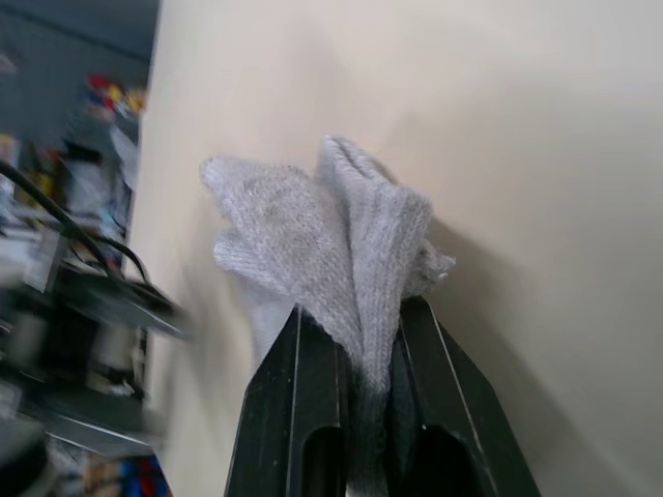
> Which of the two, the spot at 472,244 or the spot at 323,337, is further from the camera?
the spot at 472,244
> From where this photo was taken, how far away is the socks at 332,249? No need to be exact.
7 cm
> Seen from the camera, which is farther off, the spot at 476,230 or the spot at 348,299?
the spot at 476,230
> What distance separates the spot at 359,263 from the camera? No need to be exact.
7 cm
